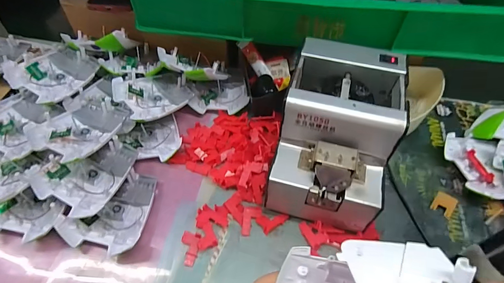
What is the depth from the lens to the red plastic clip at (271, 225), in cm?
39.2
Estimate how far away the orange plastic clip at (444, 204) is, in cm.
40.1
